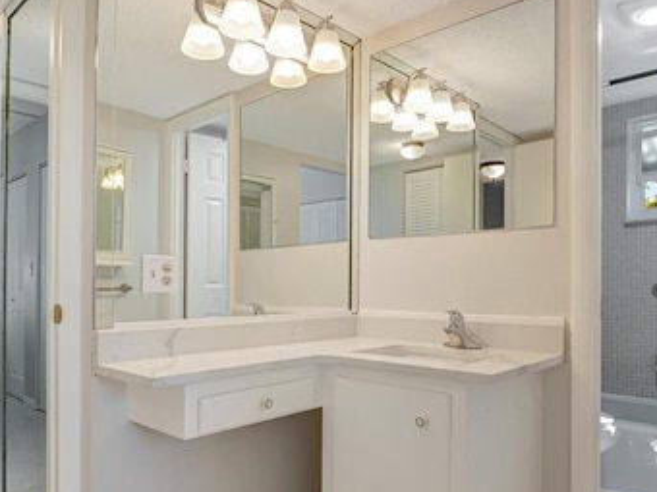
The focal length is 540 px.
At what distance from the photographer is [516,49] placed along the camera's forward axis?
2.18 metres

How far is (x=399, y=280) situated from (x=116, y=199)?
4.04 ft

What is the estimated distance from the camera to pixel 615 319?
366cm

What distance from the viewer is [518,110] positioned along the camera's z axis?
2.17 m

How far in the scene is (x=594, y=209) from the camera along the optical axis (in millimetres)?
1903

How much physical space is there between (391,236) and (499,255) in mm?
541

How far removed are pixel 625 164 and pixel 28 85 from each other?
3537 mm

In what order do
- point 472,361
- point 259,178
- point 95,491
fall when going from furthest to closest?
point 259,178 → point 472,361 → point 95,491

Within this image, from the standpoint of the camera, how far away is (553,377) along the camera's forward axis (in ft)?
6.32

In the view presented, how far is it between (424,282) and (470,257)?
9.6 inches

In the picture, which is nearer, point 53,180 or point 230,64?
point 53,180

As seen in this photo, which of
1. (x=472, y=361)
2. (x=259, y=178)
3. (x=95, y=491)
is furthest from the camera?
(x=259, y=178)

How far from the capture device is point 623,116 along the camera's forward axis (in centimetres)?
373

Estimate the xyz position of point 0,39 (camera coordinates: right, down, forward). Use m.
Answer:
(-1.40, -0.87, 2.43)

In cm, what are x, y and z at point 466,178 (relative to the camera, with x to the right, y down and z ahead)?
(58, -28, 229)

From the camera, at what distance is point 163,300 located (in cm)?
191

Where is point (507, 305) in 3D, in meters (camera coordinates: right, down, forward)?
(0.70, 0.24, 2.07)

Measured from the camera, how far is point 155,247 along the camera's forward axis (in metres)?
1.93

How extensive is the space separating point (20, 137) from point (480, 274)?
1.94 metres

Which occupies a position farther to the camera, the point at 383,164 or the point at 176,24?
the point at 383,164

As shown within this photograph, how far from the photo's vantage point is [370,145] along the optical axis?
2593 mm

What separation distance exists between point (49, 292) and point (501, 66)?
1882mm

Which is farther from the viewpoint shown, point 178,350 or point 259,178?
point 259,178
